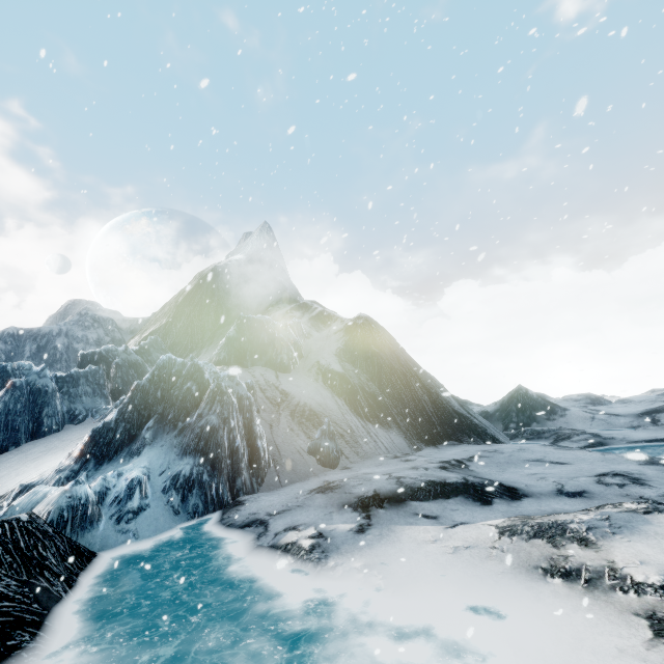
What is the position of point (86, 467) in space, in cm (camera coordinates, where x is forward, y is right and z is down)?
(1126, -832, 459)

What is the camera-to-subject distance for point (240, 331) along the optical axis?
75.0 ft

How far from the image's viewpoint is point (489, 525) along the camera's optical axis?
22.7 ft

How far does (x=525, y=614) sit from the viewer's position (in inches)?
171

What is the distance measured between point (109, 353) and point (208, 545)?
2616 cm

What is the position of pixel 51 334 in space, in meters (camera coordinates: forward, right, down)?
(60.91, -51.48, 0.48)

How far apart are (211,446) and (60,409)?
49.9 feet

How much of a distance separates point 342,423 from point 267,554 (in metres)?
10.6

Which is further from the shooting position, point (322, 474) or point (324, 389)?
point (324, 389)

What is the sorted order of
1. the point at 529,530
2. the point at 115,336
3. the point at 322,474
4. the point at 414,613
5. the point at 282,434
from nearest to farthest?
the point at 414,613 → the point at 529,530 → the point at 322,474 → the point at 282,434 → the point at 115,336

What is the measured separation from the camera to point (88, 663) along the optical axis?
172 inches

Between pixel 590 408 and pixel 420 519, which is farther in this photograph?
pixel 590 408

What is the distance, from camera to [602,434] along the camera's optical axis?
1925 centimetres

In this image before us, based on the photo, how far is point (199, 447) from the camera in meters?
12.0

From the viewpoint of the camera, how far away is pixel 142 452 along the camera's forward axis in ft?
38.7

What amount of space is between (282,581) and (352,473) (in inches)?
303

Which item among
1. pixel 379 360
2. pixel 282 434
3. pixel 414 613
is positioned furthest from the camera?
pixel 379 360

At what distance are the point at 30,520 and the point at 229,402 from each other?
7.95 m

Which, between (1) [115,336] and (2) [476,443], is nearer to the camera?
(2) [476,443]

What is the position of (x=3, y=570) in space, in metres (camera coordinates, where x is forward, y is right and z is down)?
(5.39, -5.34, 3.87)

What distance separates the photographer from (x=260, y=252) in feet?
159

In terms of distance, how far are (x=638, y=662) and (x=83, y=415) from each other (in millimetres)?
26551

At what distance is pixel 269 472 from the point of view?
1351 centimetres
